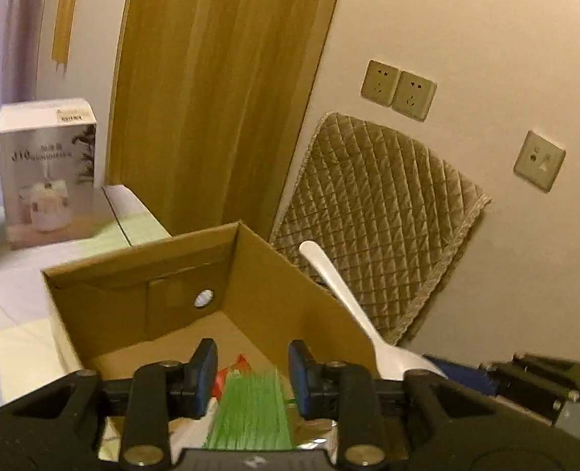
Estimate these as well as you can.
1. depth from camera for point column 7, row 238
From the lens, point column 7, row 238 is about 17.1in away.
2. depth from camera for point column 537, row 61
From the lens, point column 537, row 61 is about 19.8in away.
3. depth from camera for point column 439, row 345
From the lens, point column 439, row 345 is about 29.7in away.
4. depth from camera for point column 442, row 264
From the lens, point column 442, row 264 is about 25.6in away.
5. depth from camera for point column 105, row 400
From the lens, point column 105, row 400 is about 3.2in away.
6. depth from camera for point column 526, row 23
From the lens, point column 526, row 23 is about 19.4in away.
